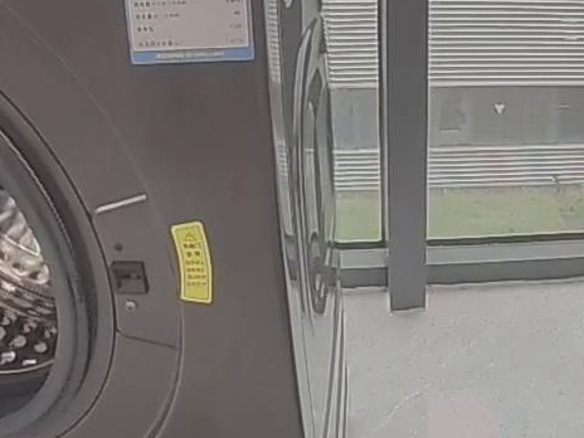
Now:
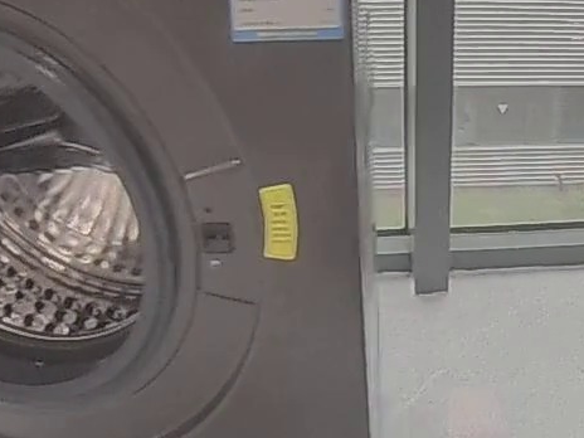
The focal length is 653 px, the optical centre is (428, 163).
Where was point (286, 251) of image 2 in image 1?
[202, 293]
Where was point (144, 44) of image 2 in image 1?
[41, 67]
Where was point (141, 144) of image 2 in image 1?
[46, 175]
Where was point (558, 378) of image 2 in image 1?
[537, 402]
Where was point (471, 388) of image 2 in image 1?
[445, 412]
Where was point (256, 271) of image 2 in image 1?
[173, 313]
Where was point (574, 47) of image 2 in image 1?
[559, 53]
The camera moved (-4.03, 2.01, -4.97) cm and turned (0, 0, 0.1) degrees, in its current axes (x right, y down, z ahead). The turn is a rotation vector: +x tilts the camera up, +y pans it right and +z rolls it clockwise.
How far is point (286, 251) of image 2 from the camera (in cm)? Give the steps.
Same point in image 1: (202, 293)
Lens distortion: too large to triangulate
Depth ≈ 43.0 cm
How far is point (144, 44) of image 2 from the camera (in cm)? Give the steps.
Same point in image 1: (41, 67)
Lens distortion: too large to triangulate
Depth ≈ 37.7 cm
